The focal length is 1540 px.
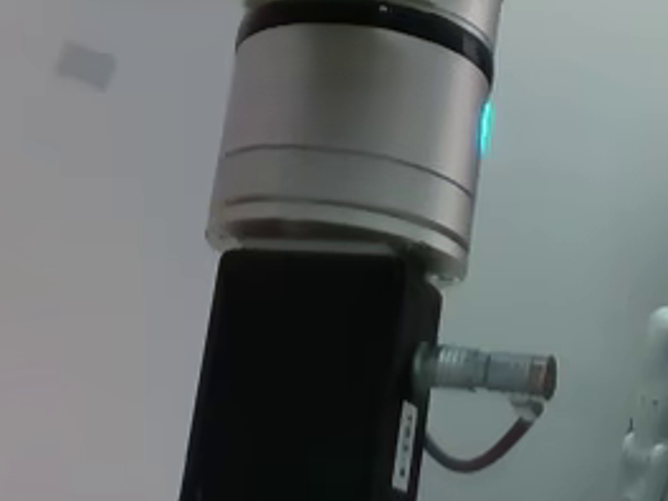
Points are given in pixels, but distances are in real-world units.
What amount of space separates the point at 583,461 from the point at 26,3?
1662mm

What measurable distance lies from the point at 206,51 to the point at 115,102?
0.183 ft

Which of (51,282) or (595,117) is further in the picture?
(595,117)

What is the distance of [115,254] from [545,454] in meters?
1.603

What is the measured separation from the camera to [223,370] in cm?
28.9

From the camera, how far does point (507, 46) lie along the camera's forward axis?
7.622ft

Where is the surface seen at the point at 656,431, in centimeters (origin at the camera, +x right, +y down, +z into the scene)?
(46.1, 25.9, 219.6)

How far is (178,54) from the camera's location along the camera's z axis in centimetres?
82.3

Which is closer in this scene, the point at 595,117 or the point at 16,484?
the point at 16,484

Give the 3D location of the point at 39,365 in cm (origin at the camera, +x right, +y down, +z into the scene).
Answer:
(-15.8, 6.2, 83.4)

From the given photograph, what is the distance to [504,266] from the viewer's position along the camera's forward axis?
2336mm

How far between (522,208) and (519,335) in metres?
0.193

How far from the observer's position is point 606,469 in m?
2.329

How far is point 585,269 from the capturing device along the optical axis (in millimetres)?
2322

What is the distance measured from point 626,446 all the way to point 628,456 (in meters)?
0.018

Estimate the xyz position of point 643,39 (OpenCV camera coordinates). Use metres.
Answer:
(0.463, -0.316, 2.298)

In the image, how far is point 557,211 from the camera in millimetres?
2323

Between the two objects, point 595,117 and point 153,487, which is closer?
point 153,487

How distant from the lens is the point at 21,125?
2.727ft

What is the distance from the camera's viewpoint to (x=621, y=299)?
2317mm

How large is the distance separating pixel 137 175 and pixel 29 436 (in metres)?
0.152
